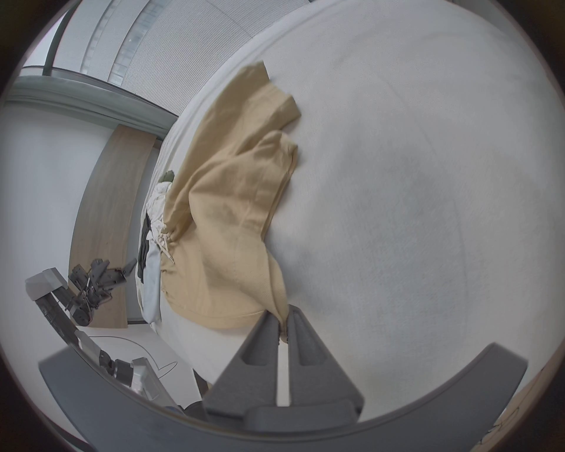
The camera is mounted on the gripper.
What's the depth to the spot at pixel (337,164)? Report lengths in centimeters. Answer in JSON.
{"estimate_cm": 12.0}
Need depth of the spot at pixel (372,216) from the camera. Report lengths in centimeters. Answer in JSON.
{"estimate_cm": 9.9}
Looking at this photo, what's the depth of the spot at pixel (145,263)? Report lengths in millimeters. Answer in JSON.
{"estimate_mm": 455}
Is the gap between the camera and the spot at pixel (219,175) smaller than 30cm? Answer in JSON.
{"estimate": true}
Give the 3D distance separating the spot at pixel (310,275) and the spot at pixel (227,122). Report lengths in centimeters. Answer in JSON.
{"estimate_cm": 27.1}
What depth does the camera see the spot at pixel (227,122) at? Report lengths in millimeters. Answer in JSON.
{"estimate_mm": 225}
